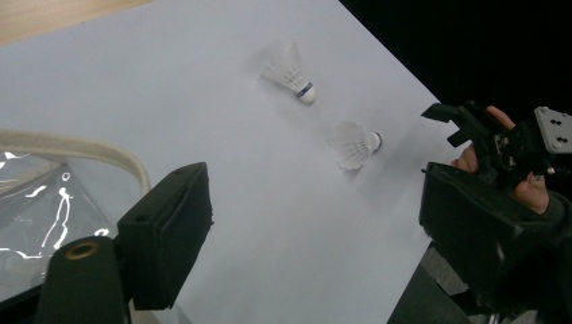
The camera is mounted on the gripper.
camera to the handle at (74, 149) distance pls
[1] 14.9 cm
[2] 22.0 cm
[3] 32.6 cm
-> [1]
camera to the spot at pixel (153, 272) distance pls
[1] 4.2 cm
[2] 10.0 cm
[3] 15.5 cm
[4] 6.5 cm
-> [4]
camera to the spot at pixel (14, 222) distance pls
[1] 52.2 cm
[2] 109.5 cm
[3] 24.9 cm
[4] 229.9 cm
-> [3]
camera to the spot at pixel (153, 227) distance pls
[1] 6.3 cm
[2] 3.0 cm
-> [1]
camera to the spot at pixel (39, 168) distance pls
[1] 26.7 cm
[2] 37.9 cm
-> [1]
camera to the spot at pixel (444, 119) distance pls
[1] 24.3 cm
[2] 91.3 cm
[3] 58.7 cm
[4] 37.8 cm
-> [4]
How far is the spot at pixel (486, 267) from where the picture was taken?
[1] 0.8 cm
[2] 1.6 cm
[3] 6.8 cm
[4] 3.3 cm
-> [3]
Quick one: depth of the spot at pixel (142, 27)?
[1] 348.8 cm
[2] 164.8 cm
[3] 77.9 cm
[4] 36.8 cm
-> [4]
